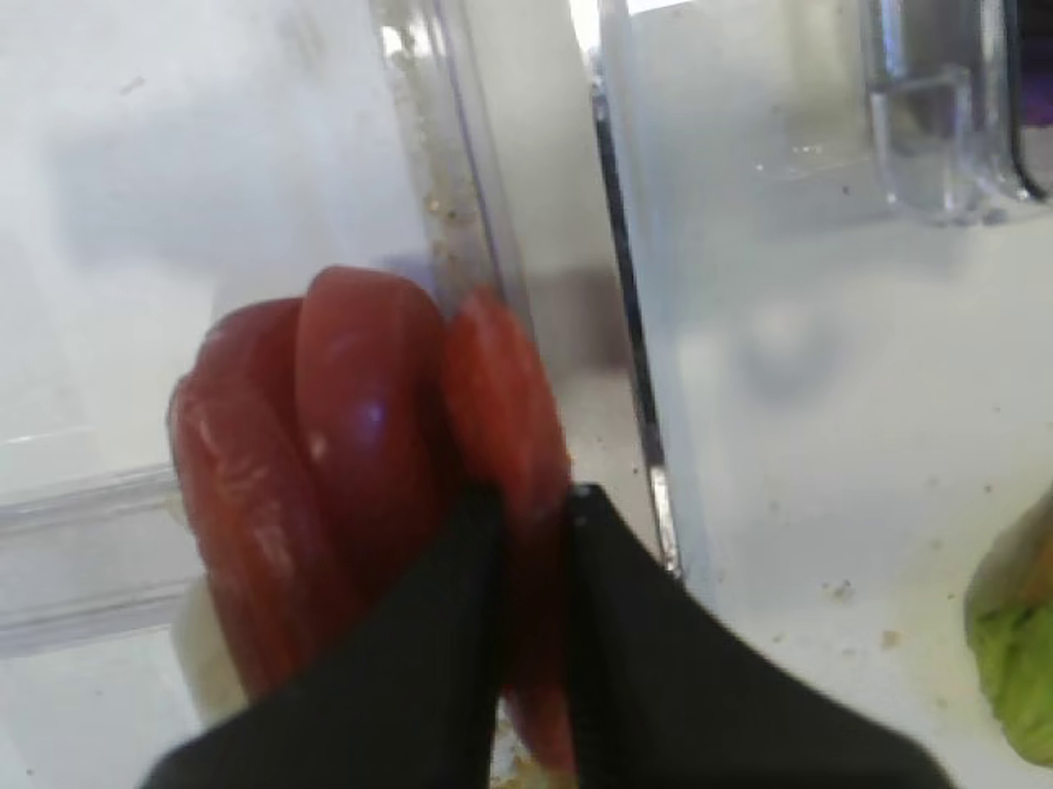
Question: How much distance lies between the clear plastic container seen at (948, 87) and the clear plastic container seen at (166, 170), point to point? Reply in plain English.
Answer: About 0.135 m apart.

